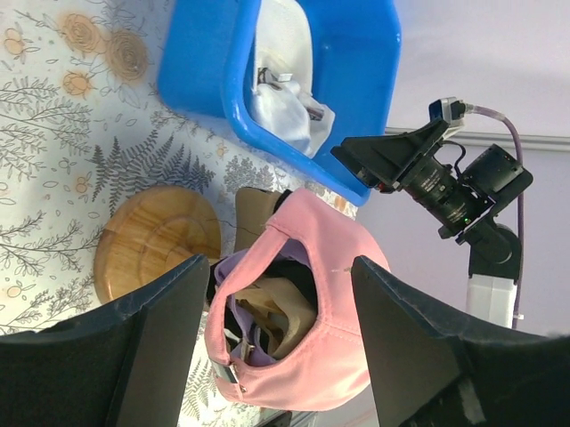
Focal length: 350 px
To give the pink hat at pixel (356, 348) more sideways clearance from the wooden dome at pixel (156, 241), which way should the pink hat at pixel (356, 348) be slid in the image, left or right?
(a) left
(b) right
b
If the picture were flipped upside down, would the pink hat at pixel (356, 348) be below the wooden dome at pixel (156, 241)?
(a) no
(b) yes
a
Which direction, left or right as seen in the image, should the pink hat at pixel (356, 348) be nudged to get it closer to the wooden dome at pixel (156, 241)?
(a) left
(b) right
a
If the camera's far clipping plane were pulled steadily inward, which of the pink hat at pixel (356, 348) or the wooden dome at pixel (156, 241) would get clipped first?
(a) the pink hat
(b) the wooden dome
b
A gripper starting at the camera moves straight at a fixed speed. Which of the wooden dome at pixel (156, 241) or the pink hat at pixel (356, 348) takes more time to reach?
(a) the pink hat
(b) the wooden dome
b
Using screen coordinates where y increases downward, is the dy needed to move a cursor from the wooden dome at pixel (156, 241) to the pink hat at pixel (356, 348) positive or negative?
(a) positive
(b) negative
a
